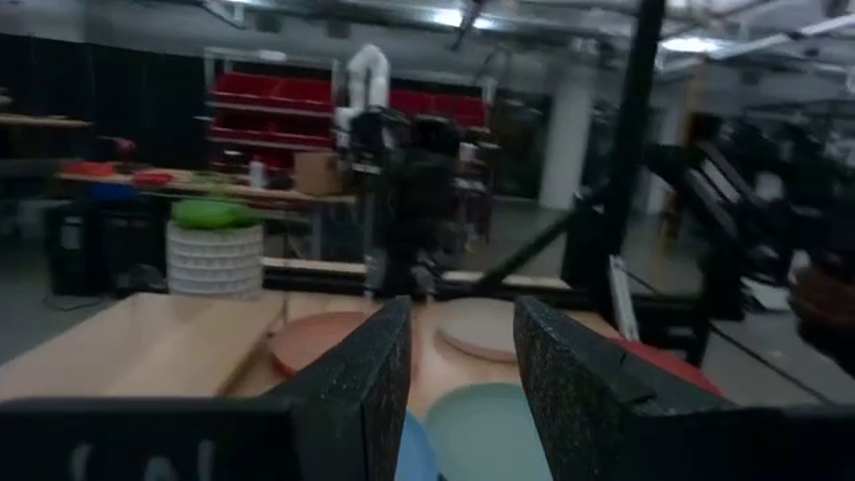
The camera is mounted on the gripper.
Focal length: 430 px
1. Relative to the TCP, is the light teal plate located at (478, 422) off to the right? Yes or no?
yes
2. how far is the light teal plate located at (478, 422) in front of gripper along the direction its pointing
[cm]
25.2 centimetres
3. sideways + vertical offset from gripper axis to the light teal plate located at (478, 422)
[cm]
right: 3.7 centimetres, down: 26.1 centimetres
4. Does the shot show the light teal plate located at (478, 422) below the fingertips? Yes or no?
yes
